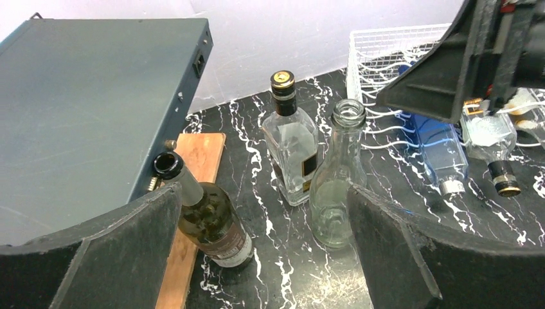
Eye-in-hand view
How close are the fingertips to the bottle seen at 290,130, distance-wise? 0.232m
